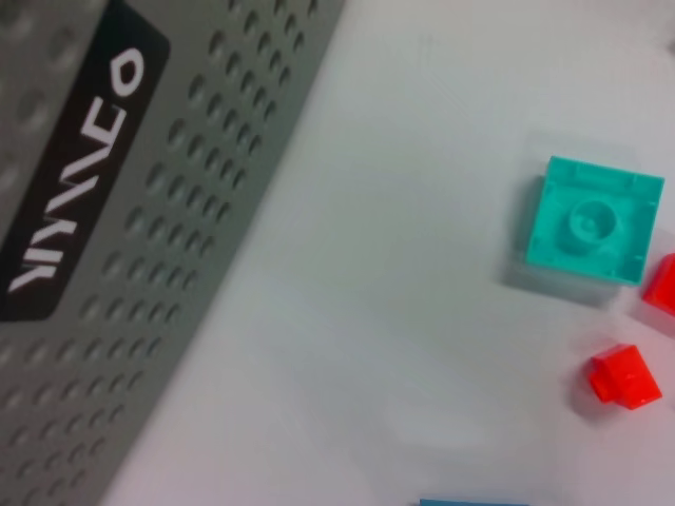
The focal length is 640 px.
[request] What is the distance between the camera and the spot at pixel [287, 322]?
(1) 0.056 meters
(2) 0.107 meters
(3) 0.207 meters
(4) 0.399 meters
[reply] 3
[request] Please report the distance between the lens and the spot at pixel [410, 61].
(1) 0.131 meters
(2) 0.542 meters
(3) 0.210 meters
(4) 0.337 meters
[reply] 3
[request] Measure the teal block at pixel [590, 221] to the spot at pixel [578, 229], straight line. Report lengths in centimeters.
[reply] 0.4 centimeters
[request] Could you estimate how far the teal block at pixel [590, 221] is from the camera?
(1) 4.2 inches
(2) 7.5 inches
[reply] 2
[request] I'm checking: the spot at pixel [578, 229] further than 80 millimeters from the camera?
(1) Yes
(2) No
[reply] 1
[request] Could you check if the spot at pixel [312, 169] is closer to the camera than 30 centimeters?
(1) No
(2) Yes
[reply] 2
